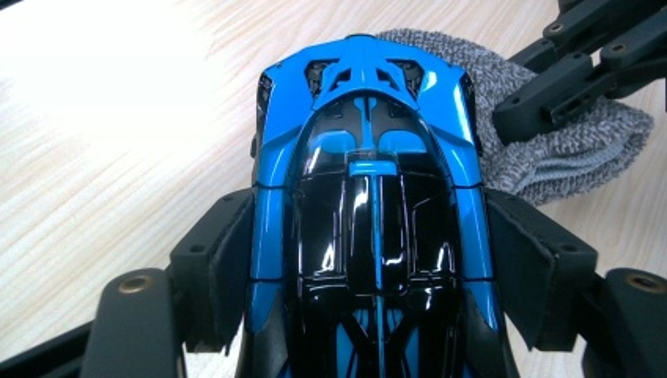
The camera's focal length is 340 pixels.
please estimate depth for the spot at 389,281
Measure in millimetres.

79

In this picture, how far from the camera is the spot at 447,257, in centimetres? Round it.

8

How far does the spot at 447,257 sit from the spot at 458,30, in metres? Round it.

0.32

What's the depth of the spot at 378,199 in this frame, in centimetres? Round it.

8

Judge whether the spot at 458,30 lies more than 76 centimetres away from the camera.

No

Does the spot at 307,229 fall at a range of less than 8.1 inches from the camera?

Yes

